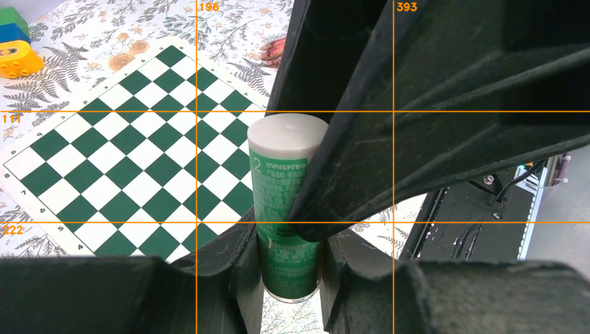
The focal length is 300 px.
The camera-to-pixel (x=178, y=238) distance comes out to 37.7 centimetres.
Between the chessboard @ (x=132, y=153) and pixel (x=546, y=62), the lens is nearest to pixel (x=546, y=62).
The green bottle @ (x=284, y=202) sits 8.4 centimetres from the camera.
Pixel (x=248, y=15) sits 55.6 centimetres from the camera.
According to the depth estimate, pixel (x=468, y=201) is 43.0 centimetres from the camera.
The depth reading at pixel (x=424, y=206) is 42.5 centimetres.
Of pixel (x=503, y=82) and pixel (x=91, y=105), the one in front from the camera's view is pixel (x=503, y=82).
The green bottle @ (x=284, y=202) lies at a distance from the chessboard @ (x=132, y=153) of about 40.7 centimetres.
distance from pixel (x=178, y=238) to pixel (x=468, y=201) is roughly 40.4 centimetres
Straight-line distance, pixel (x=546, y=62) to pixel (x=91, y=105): 53.3 centimetres.
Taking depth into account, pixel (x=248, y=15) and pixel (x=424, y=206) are 45.6 centimetres apart.
